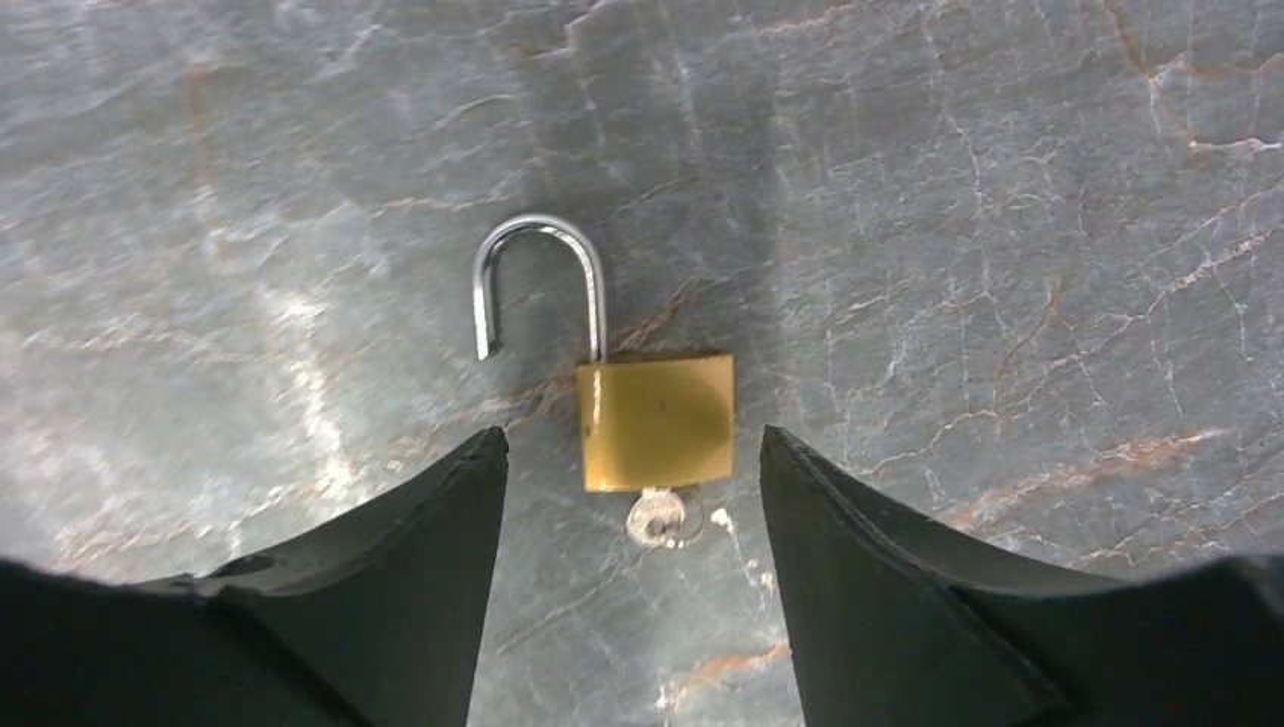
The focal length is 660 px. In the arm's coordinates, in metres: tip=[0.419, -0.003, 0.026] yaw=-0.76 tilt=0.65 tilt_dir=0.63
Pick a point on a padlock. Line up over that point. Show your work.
Padlock: at (657, 397)
Where the gripper would land: (632, 436)
Error right in the picture ≈ 0.006 m
Error up in the picture ≈ 0.010 m
Picture right, in the arm's axes = (cos(yaw), sin(yaw)) = (cos(-0.76), sin(-0.76)) = (0.725, -0.689)
Picture up, in the arm's axes = (-sin(yaw), cos(yaw)) = (0.689, 0.725)
Move = error right × picture right + error up × picture up = 0.006 × (0.725, -0.689) + 0.010 × (0.689, 0.725) = (0.011, 0.003) m
Target = tip + move = (0.419, -0.003) + (0.011, 0.003) = (0.430, 0.000) m
Length of the move = √(0.011² + 0.003²) = 0.011 m
Already lined up (within 0.02 m)? 0.011 < 0.02, so yes
